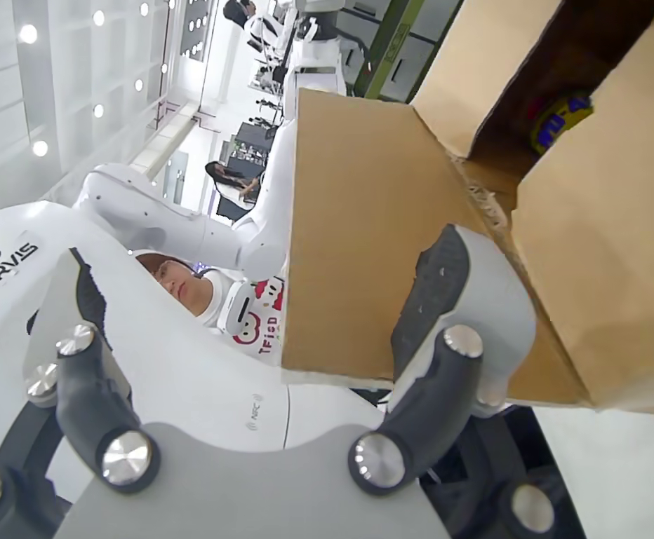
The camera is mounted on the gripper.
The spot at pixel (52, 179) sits 14 feet from the camera.
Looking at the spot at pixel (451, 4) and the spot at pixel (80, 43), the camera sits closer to the spot at pixel (451, 4).
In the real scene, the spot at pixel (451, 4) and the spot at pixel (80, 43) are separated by 16 feet, point to point.
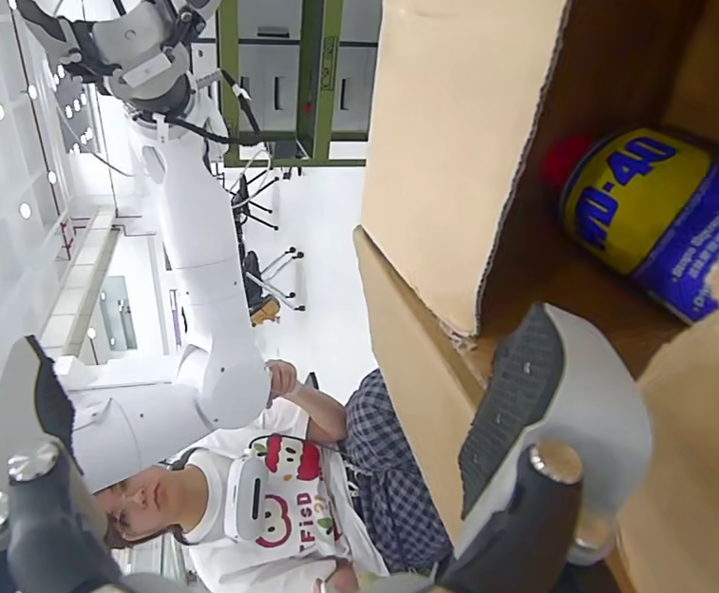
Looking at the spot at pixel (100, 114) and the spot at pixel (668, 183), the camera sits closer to the spot at pixel (668, 183).
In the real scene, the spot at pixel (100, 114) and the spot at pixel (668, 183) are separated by 22 feet, point to point.
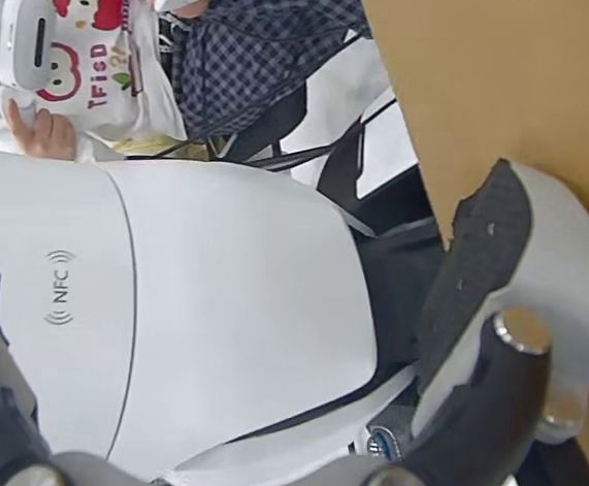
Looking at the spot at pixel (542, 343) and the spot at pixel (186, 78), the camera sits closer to the spot at pixel (542, 343).
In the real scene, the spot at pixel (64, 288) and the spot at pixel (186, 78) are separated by 2 feet, point to point.
